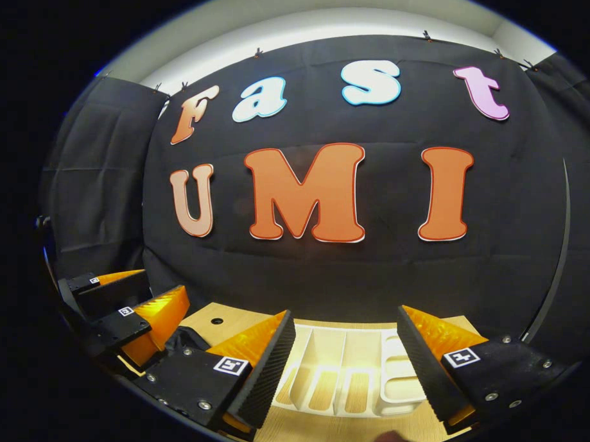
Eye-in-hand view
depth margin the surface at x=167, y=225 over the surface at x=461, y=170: 18.5 inches.
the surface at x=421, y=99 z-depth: 17.0 inches.
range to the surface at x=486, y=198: 16.3 inches.
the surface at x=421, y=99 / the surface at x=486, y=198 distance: 15.7 inches.
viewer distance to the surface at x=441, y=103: 16.2 inches.
